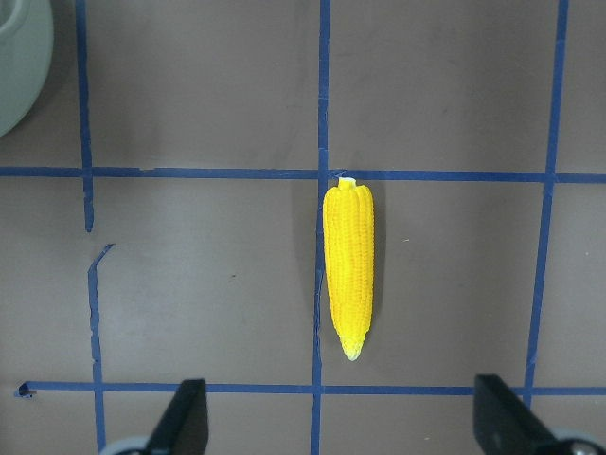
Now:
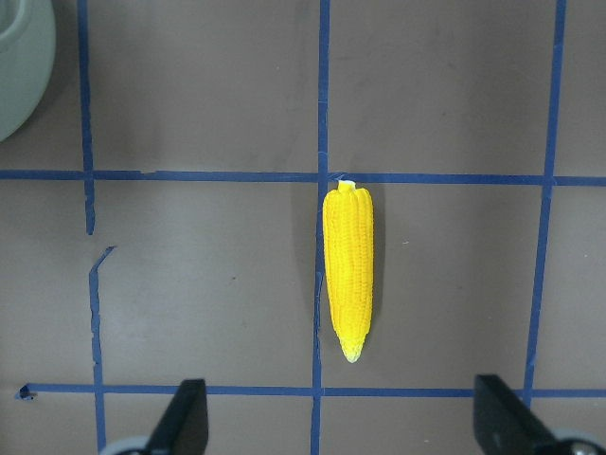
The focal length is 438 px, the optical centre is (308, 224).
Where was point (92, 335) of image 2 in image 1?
[91, 333]
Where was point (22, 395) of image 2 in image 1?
[21, 393]
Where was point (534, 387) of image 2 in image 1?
[535, 385]
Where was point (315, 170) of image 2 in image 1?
[316, 167]
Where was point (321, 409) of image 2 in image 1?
[321, 407]
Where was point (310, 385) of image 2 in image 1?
[310, 383]
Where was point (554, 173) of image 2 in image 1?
[555, 171]
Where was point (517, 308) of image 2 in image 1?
[518, 306]
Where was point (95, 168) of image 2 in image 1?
[93, 165]
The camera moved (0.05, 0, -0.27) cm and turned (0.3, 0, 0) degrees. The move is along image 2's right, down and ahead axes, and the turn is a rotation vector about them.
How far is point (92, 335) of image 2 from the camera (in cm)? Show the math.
In image 1: (91, 333)
Lens distortion: small
Corrected for the turn = (91, 333) rotated by (-0.3, 0, 0) degrees = (91, 335)
Disparity in x = 91 - 92 = -1 px, too small to triangulate
Estimated depth: about 48.2 cm
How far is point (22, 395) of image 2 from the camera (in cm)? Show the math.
In image 1: (21, 393)
Lens distortion: small
Corrected for the turn = (21, 393) rotated by (-0.3, 0, 0) degrees = (20, 396)
Disparity in x = 20 - 22 = -2 px, too small to triangulate
Estimated depth: about 49.1 cm
